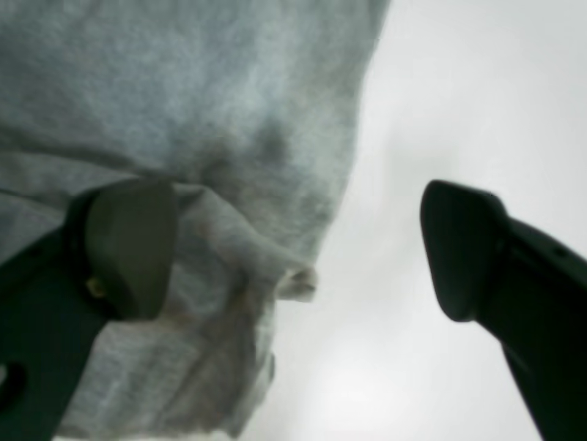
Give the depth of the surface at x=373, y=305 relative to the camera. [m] Roughly 0.22 metres from the viewpoint.
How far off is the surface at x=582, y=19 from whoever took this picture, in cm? Around 29 centimetres.
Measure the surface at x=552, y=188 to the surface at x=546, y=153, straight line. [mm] It's about 29 millimetres.
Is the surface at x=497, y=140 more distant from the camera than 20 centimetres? yes
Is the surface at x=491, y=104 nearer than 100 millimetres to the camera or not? no
